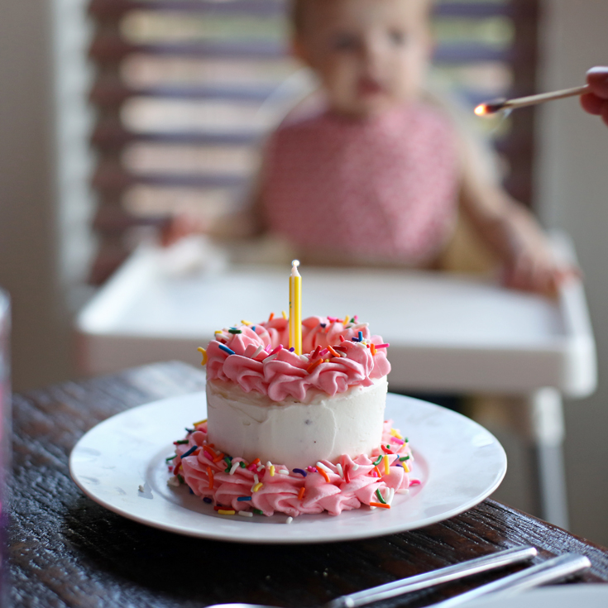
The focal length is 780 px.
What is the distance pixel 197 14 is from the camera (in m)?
2.09

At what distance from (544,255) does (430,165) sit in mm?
317

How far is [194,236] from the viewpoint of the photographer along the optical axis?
1649 mm

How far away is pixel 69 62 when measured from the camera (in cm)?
211

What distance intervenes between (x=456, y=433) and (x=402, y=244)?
0.97m

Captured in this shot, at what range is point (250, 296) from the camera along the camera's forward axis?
4.49ft

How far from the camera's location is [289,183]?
1653mm

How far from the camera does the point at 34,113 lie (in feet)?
6.82

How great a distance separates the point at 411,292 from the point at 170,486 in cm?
88

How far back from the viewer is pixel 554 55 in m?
1.84

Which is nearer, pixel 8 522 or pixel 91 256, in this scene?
pixel 8 522

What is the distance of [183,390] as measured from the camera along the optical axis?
0.85m

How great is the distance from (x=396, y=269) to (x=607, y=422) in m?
0.70

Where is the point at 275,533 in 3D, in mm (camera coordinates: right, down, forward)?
(-18, 145, 492)

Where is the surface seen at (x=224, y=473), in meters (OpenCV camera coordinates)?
(-0.06, 0.12, 0.57)

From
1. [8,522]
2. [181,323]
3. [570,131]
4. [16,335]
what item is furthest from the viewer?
[16,335]

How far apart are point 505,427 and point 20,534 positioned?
0.97 metres

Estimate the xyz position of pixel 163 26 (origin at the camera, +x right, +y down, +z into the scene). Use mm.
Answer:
(-394, -779, 2182)

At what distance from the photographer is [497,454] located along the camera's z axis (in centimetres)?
59

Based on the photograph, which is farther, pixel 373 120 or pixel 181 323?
pixel 373 120

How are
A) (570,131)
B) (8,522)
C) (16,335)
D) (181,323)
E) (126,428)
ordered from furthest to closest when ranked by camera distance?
(16,335)
(570,131)
(181,323)
(126,428)
(8,522)

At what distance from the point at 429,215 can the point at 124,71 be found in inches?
42.5

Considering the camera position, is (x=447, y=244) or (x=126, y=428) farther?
(x=447, y=244)
